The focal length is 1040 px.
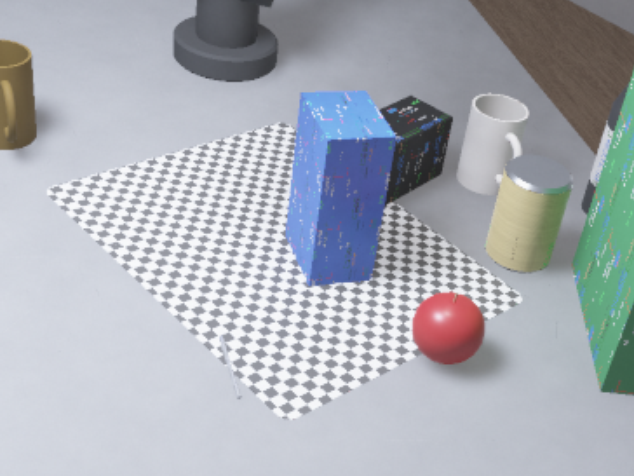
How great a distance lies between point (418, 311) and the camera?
95.9 cm

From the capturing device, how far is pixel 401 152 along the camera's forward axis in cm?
115.5

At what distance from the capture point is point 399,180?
1.182m

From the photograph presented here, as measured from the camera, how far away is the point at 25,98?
1.170 metres

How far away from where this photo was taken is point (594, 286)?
1.028 meters

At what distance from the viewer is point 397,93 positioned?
55.78 inches

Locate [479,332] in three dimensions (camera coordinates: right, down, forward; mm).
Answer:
(150, 87, 946)

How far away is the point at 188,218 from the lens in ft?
3.680

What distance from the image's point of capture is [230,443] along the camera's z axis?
0.867 metres

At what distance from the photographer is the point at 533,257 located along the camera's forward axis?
1.093m
